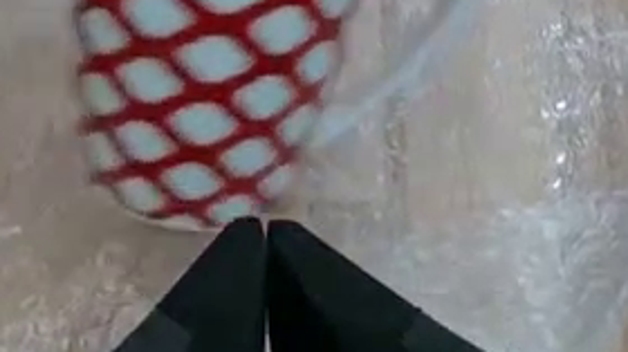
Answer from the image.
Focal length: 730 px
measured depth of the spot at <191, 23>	7.0 inches
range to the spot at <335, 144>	10.9 inches
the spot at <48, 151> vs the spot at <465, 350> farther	the spot at <48, 151>
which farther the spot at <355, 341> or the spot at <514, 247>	the spot at <514, 247>
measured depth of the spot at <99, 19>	7.1 inches
